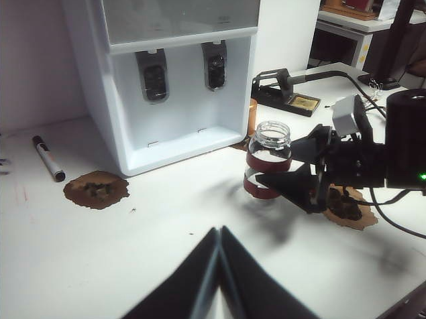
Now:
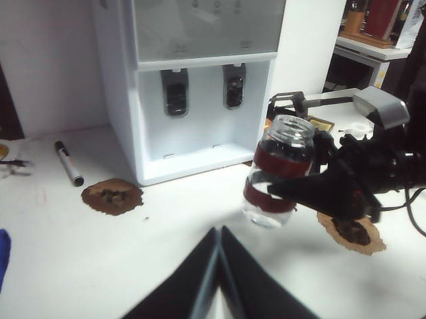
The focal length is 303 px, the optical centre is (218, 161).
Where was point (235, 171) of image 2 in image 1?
[223, 155]
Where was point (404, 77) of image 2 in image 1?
[388, 47]
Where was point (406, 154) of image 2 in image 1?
moved
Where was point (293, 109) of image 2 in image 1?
[278, 87]
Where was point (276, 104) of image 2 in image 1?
[260, 84]
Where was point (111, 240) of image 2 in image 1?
[98, 235]
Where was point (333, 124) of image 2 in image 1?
[319, 100]
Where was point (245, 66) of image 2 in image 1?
[225, 43]
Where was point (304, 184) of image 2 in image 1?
moved
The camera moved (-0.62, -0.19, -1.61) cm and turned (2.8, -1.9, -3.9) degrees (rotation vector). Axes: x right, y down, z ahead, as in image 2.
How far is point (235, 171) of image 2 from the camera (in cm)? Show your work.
Match in image 1: (223, 155)
Lens distortion: small
Without the rotation = (223, 155) rotated by (-2.8, 1.9, 3.9) degrees = (233, 170)
Disparity in x = 233 − 235 = -2 px, too small to triangulate
Estimated depth ≈ 59.6 cm
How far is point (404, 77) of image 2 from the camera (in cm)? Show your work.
Match in image 1: (388, 47)
Lens distortion: small
Without the rotation = (388, 47) rotated by (-2.8, 1.9, 3.9) degrees = (406, 74)
Disparity in y = 74 − 77 = -3 px, too small to triangulate
Estimated depth ≈ 80.2 cm
